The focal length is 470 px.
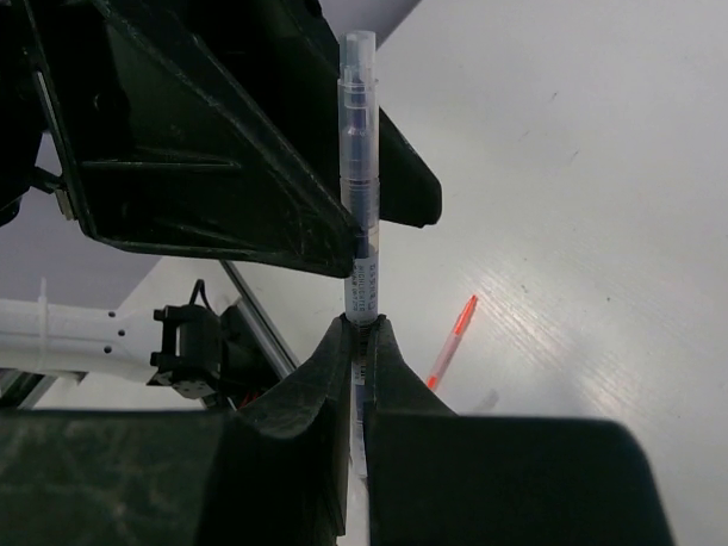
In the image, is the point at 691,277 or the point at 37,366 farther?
the point at 37,366

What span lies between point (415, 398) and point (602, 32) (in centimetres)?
59.1

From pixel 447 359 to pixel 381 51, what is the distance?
1.586 ft

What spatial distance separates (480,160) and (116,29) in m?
0.480

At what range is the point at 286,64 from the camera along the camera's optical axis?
148 millimetres

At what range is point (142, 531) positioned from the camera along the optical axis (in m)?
0.030

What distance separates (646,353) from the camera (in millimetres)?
386

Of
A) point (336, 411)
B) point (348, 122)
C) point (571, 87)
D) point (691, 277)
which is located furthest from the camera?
point (571, 87)

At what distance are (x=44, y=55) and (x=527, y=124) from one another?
1.645ft

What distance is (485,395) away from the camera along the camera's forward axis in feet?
1.452

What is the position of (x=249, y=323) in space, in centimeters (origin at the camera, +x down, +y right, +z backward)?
(6.7, -15.1, -62.5)

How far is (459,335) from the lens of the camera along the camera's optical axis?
47.6 cm

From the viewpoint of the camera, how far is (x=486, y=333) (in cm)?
46.4

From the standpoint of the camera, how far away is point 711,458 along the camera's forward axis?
33.9 centimetres

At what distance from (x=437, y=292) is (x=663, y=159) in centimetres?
25.6

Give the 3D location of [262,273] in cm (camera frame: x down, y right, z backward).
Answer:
(0.1, -14.1, -65.8)

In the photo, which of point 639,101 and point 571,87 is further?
point 571,87

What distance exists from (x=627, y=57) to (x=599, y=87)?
4.4 cm

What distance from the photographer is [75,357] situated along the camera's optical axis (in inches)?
16.73

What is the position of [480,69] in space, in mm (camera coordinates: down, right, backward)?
(-261, 150, -591)

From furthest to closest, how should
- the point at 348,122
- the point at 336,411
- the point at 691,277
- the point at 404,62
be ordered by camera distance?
the point at 404,62 > the point at 691,277 > the point at 348,122 > the point at 336,411

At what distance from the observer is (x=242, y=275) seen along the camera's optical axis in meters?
0.677

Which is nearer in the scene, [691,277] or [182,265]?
[691,277]
